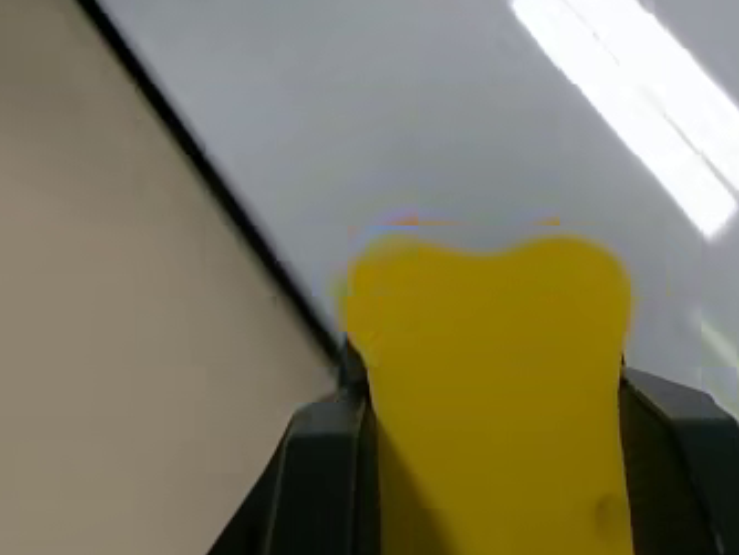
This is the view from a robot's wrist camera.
Taking depth into account, what's the distance between the point at (439, 368) and the point at (607, 368), in mm? 18 mm.
The point at (313, 476) — depth, in mm? 76 mm.
How far is the point at (439, 368) from where the picture was taken, in mm? 95 mm.
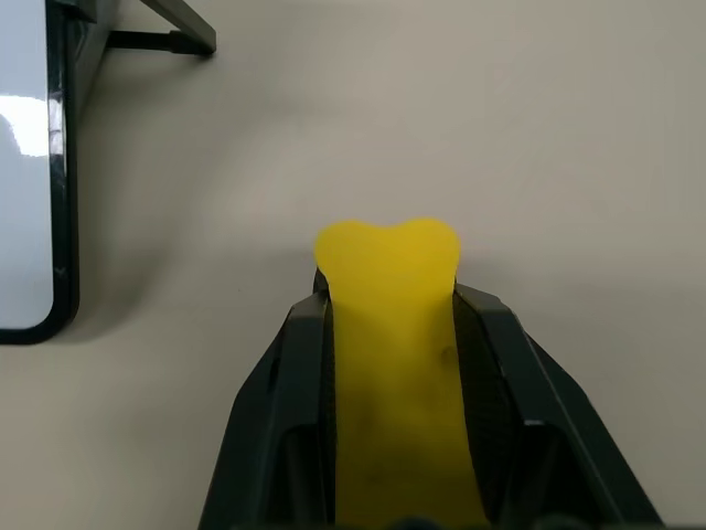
Taking depth into account, what's the distance between the point at (342, 352) and the point at (464, 311), in mm? 26 mm.
The point at (342, 352) — depth, in mm? 90 mm.
How far is the point at (353, 463) from where the picture was taken, in mm? 82 mm.
